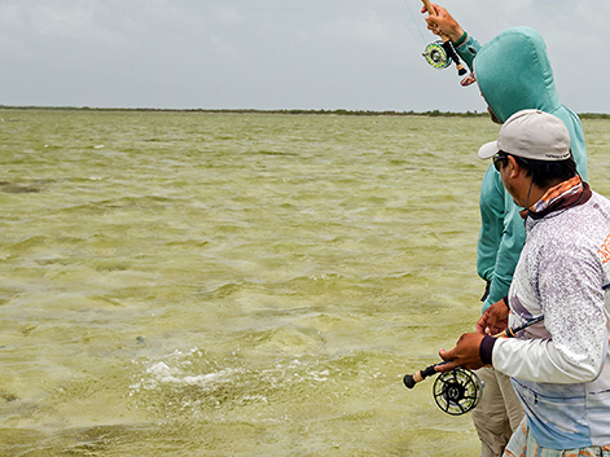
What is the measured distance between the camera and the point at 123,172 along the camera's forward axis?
22984 millimetres

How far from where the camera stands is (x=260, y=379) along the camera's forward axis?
6.78 meters

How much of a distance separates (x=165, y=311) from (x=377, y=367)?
8.19ft

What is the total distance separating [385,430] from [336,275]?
4.59 metres

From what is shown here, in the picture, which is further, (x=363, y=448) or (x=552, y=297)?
(x=363, y=448)

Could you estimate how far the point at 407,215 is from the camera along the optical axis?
1529cm

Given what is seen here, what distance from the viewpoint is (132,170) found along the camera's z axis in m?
23.9

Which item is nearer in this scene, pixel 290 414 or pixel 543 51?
pixel 543 51

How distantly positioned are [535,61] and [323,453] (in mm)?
2654

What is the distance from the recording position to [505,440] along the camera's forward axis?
435cm

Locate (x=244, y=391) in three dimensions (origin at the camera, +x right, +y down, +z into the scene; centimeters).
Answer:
(-38, 108, 654)

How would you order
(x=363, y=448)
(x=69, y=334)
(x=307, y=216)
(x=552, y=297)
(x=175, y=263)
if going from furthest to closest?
1. (x=307, y=216)
2. (x=175, y=263)
3. (x=69, y=334)
4. (x=363, y=448)
5. (x=552, y=297)

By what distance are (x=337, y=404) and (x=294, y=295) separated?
313 cm

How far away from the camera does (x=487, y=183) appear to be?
3.98 m

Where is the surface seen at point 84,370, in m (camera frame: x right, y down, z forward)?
(-1.49, 0.98, 7.00)

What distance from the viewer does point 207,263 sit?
36.1ft

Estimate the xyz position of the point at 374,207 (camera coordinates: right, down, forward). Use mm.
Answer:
(1206, -354, 16441)

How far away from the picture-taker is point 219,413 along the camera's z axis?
241 inches

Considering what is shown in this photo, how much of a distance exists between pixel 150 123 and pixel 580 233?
260 feet

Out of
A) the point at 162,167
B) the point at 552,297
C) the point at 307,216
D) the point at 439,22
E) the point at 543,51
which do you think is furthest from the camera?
the point at 162,167

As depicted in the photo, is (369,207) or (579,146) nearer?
(579,146)

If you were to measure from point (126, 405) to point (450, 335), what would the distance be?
2704 mm

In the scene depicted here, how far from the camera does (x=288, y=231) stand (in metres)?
13.5
